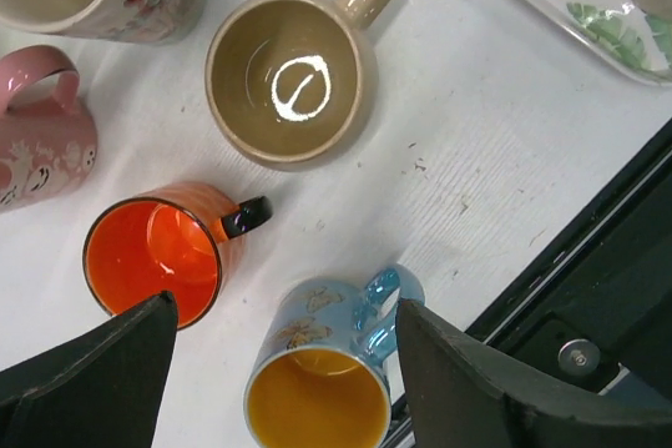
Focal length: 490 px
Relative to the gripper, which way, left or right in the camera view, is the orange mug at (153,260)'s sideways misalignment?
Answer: Left
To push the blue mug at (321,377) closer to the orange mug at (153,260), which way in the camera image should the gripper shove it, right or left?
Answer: Left
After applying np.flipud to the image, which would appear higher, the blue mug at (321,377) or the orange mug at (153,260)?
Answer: The blue mug
